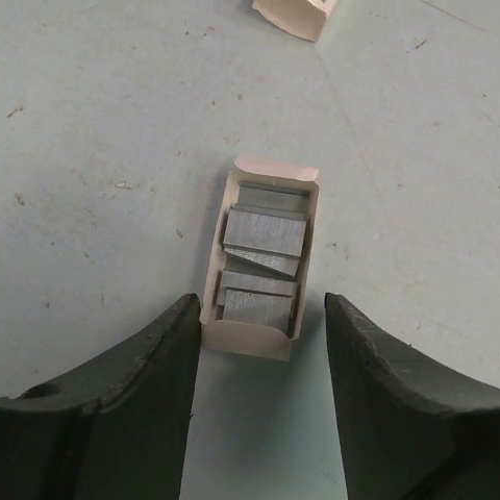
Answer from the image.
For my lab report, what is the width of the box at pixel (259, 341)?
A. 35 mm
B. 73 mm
A.
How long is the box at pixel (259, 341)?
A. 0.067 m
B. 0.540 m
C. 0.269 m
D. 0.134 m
A.
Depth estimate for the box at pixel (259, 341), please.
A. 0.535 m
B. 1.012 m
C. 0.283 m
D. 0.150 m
D.
